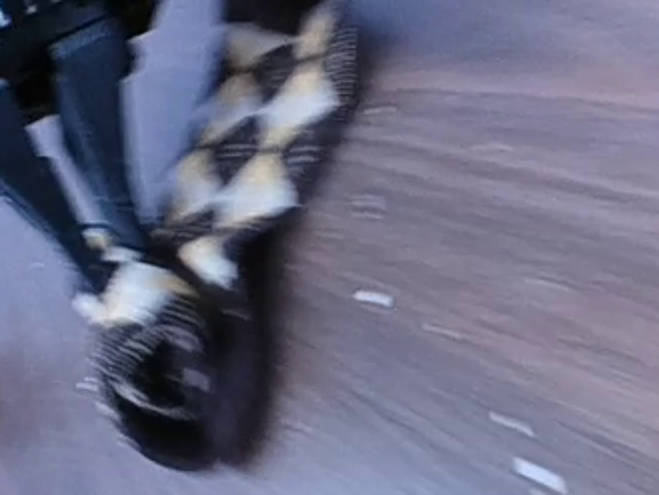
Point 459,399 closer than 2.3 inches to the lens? no
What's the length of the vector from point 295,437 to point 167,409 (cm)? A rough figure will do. 3 centimetres
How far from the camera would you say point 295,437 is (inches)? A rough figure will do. 6 inches
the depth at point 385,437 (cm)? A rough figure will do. 15 centimetres
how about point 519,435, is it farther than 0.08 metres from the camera yes
